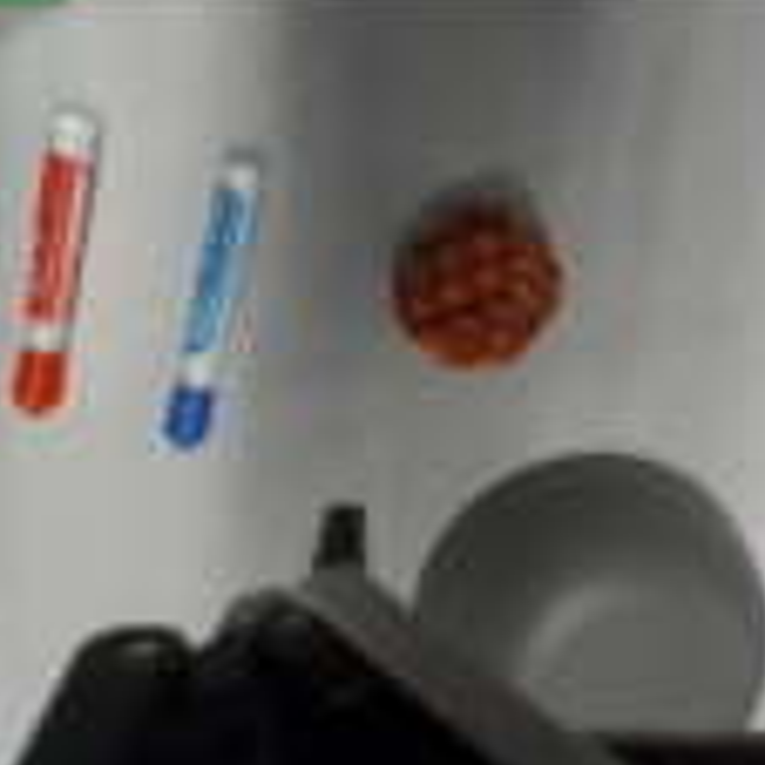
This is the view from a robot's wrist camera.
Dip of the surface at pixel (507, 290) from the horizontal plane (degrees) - 6 degrees
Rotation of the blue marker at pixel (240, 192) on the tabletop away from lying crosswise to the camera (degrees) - 75 degrees
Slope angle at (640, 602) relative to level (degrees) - 16 degrees
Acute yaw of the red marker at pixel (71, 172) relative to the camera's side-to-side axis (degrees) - 76 degrees
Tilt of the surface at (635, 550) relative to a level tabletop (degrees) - 42 degrees
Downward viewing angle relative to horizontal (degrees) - 76 degrees
